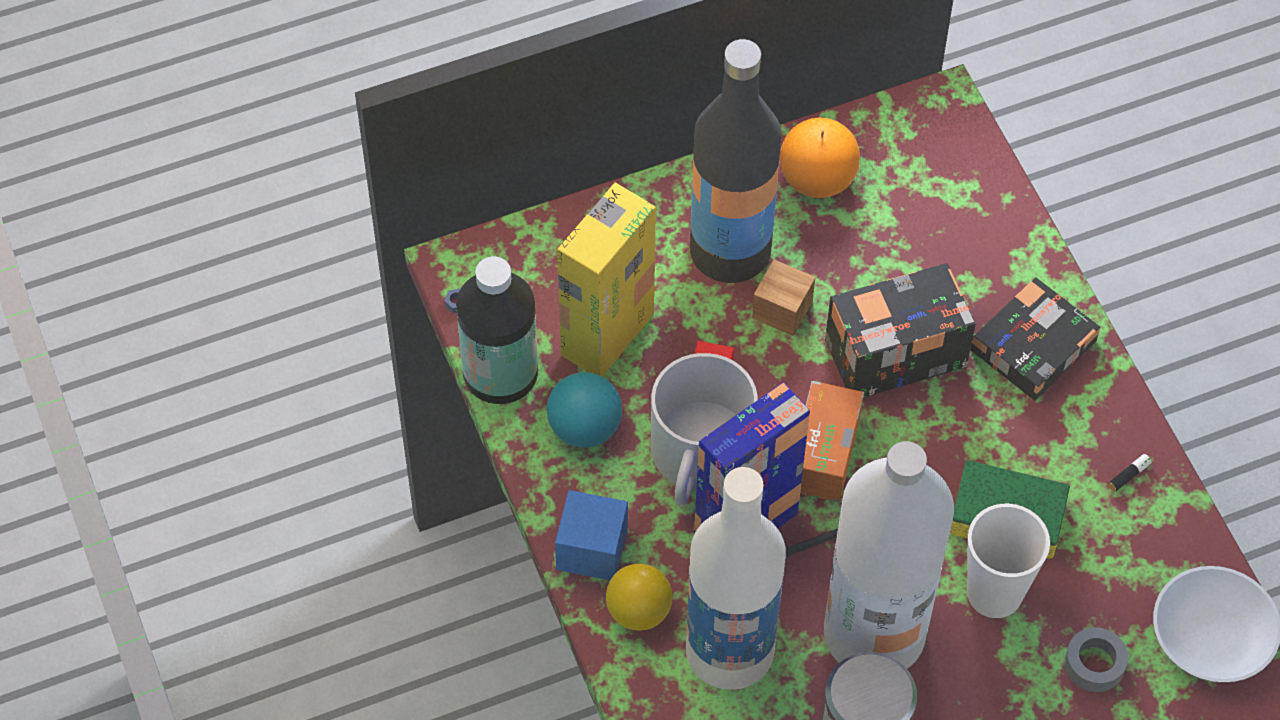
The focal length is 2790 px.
In this image, the depth of the bowl @ (1217, 624) is roughly 2.40 meters.
From the viewpoint of this photo, the mug @ (693, 412) is 2.50 meters away.
From the camera, point (77, 610) is more distant than point (931, 267) by 0.65 meters.
A straight line from the bowl @ (1217, 624) to the block @ (591, 535) would be 0.54 meters long.
Between the block @ (591, 535) and point (510, 522), the one that comes first in depth is the block @ (591, 535).
The mug @ (693, 412) lies at a distance from point (931, 267) of about 0.25 meters.
The photo places point (771, 273) at a depth of 2.53 meters.
